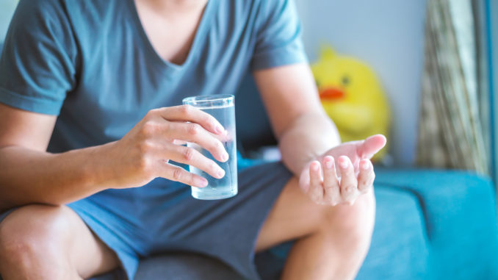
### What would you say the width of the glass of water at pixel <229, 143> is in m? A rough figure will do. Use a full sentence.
A gripper closing on the glass of water at pixel <229, 143> needs an opening of about 0.06 m.

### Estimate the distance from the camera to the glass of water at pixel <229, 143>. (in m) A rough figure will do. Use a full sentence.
The range from the camera to the glass of water at pixel <229, 143> is 0.93 m.

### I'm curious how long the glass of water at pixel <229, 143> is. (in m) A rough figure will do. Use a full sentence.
In real life, the glass of water at pixel <229, 143> is about 0.14 m long.

